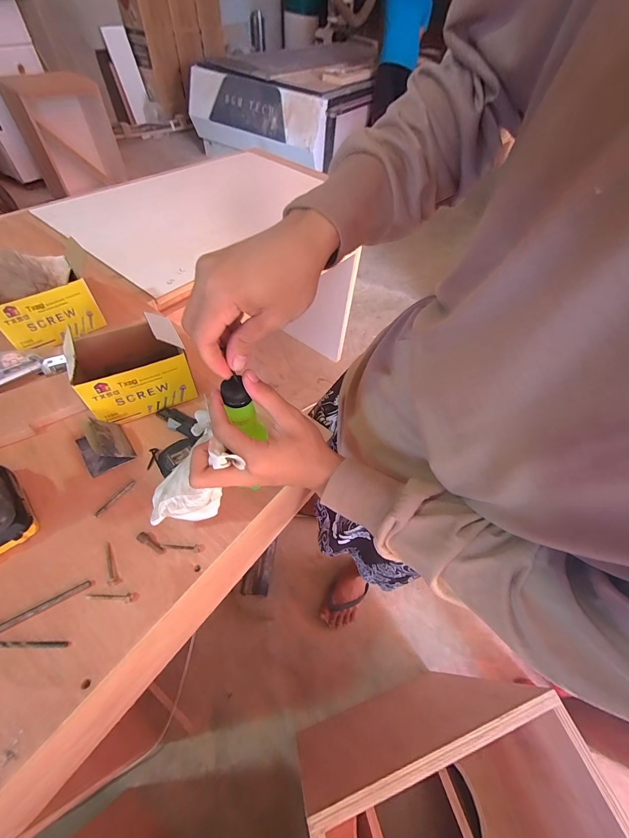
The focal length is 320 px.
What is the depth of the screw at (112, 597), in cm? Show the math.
Opposite edges: (86, 597), (138, 597)
Real size: about 6.0 cm
Size in pixels = 138 - 86 = 52 px
Depth = focal length * real size / size in pixels = 320 * 6.0 / 52 = 36.9 cm
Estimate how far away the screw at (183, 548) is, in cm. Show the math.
Opposite edges: (162, 547), (200, 548)
Real size: about 4.8 cm
Size in pixels = sqrt((200 - 162)^2 + (548 - 547)^2) = 38 px
Depth = focal length * real size / size in pixels = 320 * 4.8 / 38 = 40.4 cm
